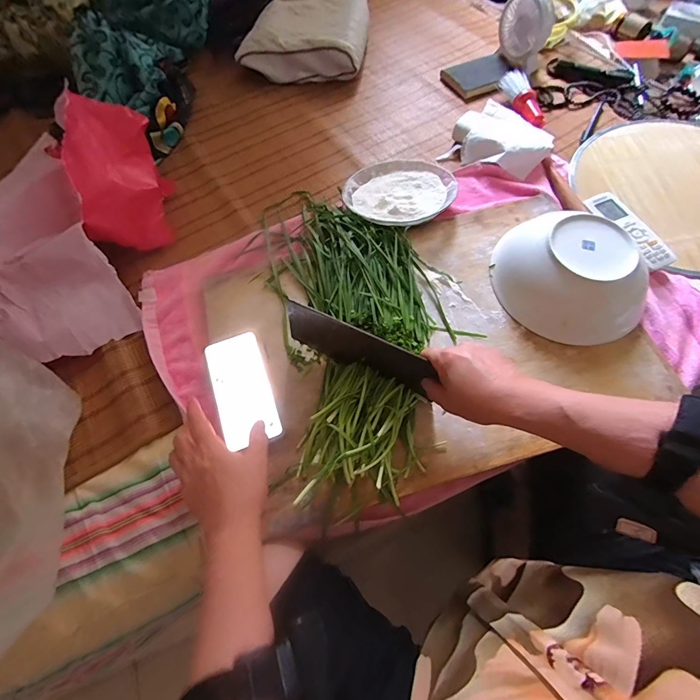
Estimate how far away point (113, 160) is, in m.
0.521
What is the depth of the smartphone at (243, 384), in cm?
46.0
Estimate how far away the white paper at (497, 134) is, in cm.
65.0
